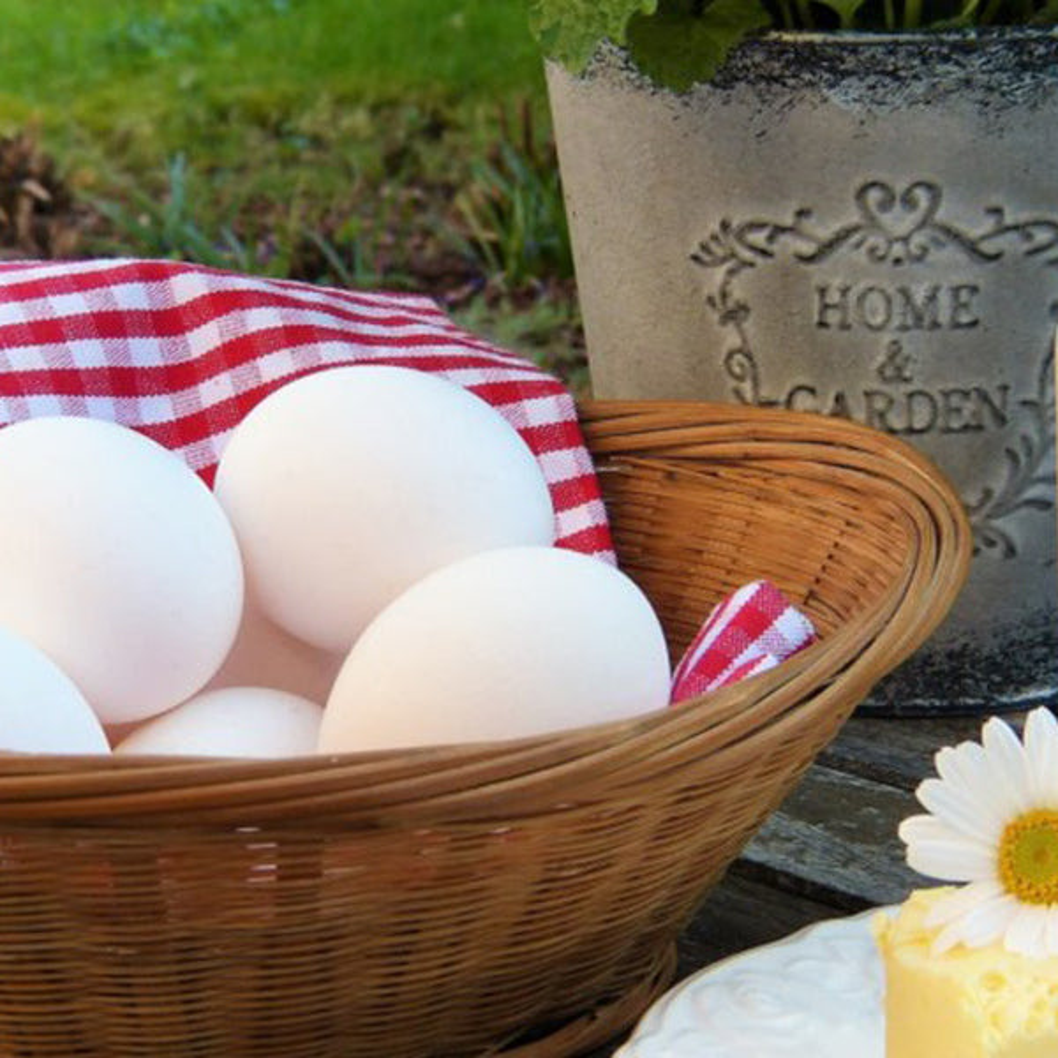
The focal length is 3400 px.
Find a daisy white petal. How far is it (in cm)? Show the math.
Position in the image: (1007, 762)
Endpoints: (991, 718), (1023, 810)
Size in pixels = sqrt((1023 - 991)^2 + (810 - 718)^2) = 97 px
Physical size: about 1.4 cm
Depth = focal length * physical size / size in pixels = 3400 * 1.4 / 97 = 49.1 cm
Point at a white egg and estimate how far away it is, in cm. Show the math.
Position in the image: (499, 656)
Endpoints: (330, 695), (658, 621)
Size in pixels = sqrt((658 - 330)^2 + (695 - 621)^2) = 336 px
Physical size: about 5.3 cm
Depth = focal length * physical size / size in pixels = 3400 * 5.3 / 336 = 53.6 cm
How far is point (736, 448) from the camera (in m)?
0.624
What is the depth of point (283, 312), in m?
0.661
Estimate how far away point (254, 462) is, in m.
0.589
